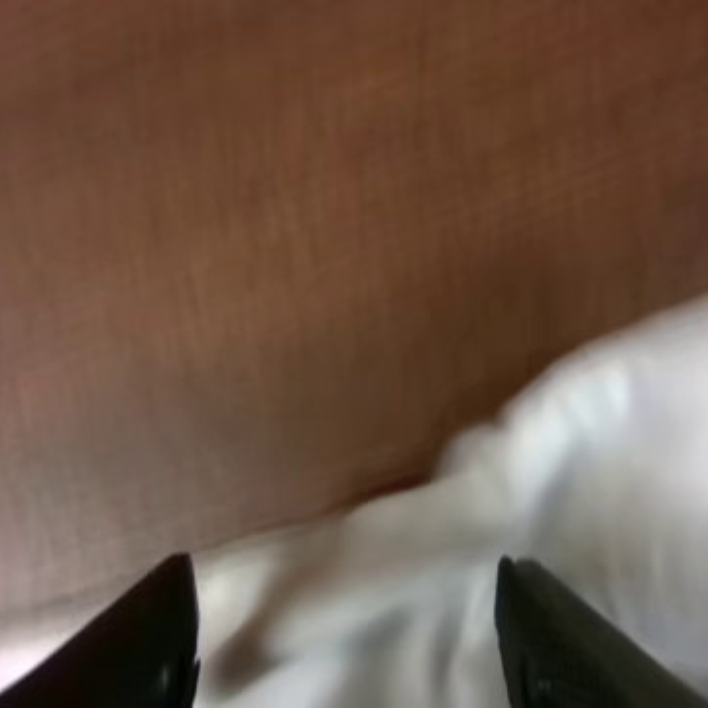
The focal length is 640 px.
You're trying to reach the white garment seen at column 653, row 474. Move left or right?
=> right
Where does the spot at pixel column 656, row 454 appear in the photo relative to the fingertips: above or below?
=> above
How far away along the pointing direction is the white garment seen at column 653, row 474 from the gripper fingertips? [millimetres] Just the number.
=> 18
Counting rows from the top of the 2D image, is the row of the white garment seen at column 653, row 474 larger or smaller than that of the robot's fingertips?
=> smaller
